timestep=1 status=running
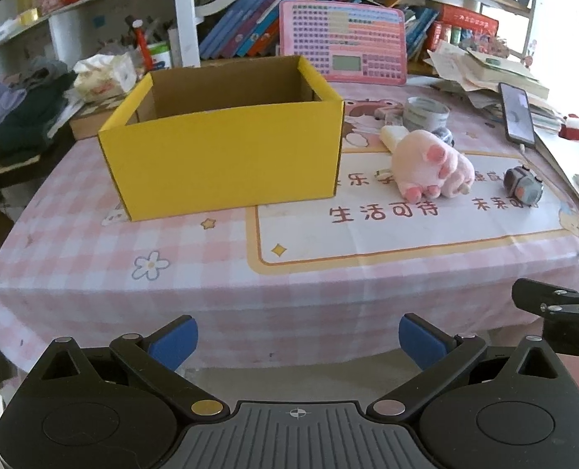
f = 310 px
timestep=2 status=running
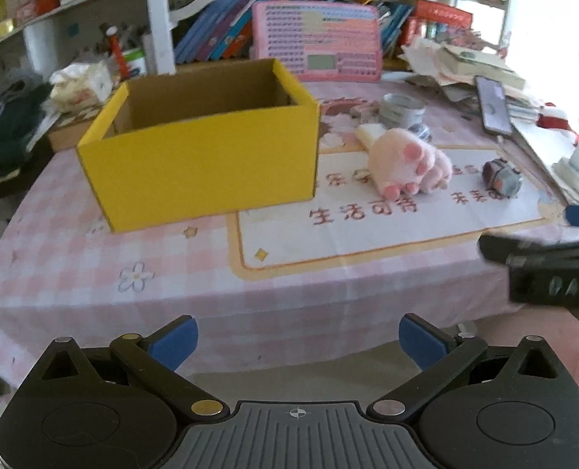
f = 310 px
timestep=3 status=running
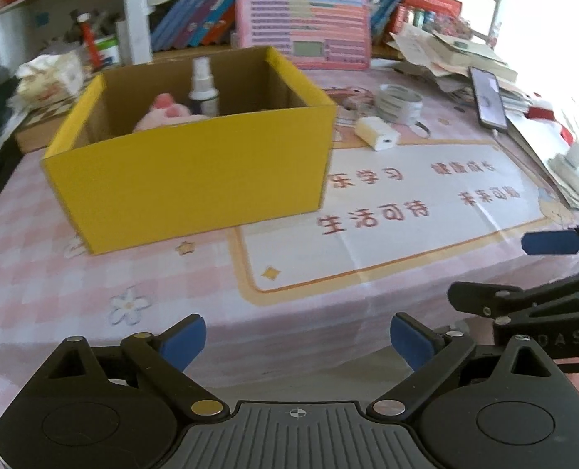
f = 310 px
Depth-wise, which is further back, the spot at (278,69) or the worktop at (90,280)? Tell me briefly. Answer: The more distant is the spot at (278,69).
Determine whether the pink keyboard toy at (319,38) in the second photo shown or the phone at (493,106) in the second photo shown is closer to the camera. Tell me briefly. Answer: The phone sits closer.
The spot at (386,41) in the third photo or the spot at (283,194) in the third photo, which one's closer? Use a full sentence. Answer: That would be the spot at (283,194) in the third photo.
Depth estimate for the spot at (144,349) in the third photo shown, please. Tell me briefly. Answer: Roughly 0.083 meters.
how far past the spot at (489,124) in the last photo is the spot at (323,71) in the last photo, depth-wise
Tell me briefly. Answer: by 0.139 meters
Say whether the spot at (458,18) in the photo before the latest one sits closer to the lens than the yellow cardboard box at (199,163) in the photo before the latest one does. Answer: no
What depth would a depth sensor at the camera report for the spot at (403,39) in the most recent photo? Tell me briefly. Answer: 0.644 meters, roughly.
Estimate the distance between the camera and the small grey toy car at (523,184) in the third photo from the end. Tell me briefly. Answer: Around 0.341 meters.
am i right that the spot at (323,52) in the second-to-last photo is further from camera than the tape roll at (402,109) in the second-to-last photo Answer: yes
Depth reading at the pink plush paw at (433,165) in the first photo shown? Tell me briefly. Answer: Depth: 0.311 meters.
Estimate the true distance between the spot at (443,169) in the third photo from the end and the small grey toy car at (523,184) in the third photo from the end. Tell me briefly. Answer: About 0.159 meters apart.
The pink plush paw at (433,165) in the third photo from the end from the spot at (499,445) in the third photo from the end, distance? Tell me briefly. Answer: They're about 0.320 meters apart.
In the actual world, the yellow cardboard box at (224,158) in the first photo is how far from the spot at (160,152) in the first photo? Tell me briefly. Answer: Close to 0.063 meters.
